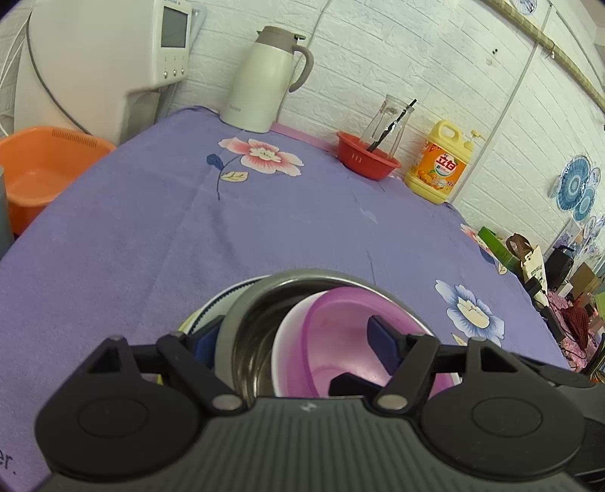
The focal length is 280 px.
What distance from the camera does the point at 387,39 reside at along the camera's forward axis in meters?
0.593

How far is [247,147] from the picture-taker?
49.3 centimetres

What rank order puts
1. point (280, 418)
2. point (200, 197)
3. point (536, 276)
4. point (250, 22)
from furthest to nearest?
point (536, 276), point (250, 22), point (200, 197), point (280, 418)

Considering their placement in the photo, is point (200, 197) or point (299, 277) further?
point (200, 197)

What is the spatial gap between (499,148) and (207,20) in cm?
102.3

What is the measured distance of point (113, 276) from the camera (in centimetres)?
17.3

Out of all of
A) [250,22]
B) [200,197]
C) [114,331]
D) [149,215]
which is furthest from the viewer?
[250,22]

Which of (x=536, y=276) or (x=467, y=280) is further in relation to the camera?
(x=536, y=276)

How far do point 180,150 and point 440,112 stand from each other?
747 millimetres

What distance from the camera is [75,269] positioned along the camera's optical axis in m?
0.158

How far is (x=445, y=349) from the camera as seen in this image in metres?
0.093

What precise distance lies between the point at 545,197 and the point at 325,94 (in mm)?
1084

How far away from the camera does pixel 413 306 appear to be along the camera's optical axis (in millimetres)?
309

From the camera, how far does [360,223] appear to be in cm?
42.5

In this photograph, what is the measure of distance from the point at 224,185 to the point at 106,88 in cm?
40.3

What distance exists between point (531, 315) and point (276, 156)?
63.3 cm

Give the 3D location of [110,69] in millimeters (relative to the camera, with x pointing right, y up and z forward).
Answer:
(-406, 367, 366)

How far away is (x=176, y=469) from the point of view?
0.117ft

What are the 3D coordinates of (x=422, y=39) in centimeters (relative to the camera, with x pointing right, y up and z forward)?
(31.6, 60.4, 58.8)

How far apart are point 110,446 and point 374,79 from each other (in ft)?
2.766

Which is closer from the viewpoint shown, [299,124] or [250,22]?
[250,22]

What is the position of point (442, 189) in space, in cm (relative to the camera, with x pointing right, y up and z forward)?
(38.9, 18.4, 76.2)

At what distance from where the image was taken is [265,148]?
1.722ft
